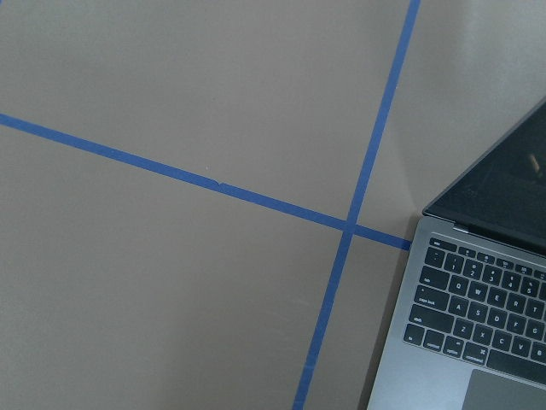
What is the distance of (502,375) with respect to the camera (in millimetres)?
354

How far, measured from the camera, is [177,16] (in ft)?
1.250

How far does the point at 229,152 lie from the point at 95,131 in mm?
128

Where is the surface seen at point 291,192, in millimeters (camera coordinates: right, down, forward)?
(17, -13, 371)

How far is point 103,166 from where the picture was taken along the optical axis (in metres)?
0.371

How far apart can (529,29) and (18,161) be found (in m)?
0.506

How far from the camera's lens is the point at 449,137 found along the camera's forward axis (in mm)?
375

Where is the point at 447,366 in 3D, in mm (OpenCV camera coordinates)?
(156, 143, 353)

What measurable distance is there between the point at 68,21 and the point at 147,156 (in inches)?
6.02

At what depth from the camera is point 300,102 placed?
0.376m

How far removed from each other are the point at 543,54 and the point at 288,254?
314 mm

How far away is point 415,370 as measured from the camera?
354 mm

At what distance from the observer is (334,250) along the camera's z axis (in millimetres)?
367

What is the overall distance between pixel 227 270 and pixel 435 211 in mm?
197

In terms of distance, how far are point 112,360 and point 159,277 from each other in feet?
0.280

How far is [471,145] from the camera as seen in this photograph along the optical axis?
1.230 feet

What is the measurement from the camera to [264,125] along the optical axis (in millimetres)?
375

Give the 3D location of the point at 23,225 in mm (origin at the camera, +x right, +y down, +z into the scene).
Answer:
(-232, 18, 367)
